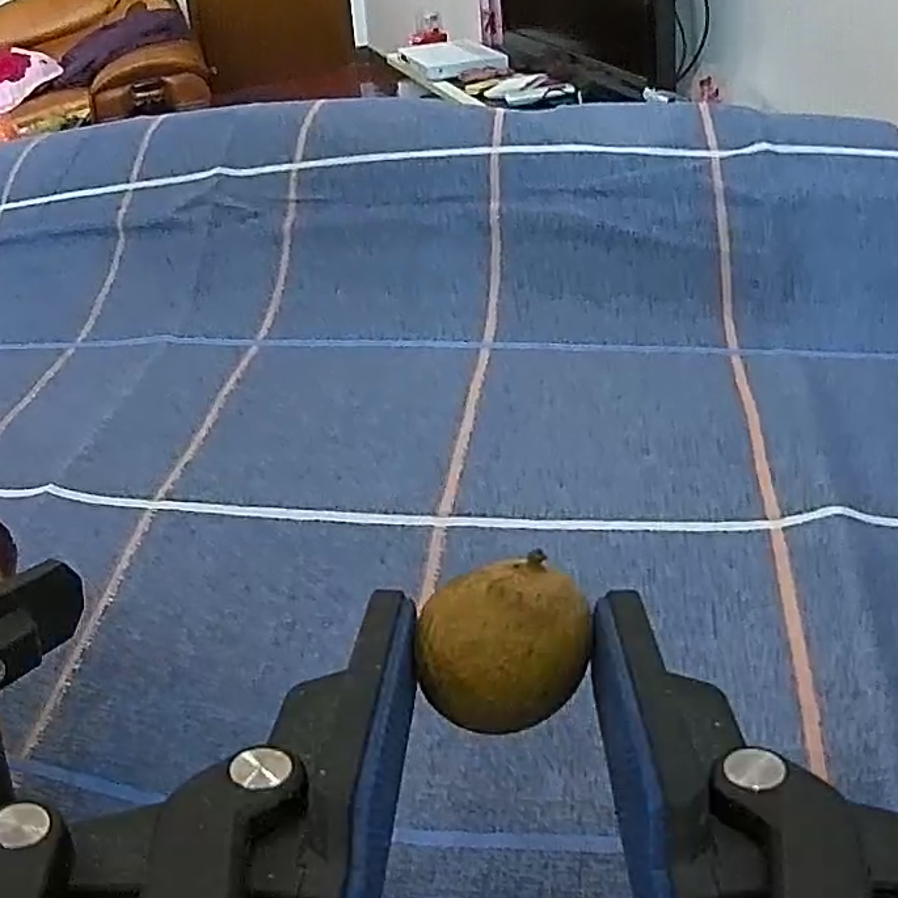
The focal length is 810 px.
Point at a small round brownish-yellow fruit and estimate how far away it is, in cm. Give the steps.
Location: (505, 636)
Edge pixels: (467, 573), (542, 722)
Apparent span = √((542 - 467)² + (722 - 573)²) = 167 px
Actual span ≈ 2.4 cm
Distance from the camera = focal length · actual span / apparent span = 810 · 2.4 / 167 = 11.6 cm
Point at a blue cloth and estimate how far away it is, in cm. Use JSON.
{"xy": [193, 323], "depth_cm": 31.4}
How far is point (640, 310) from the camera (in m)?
0.297
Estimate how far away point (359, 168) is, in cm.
32.7
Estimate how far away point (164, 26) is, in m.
3.035
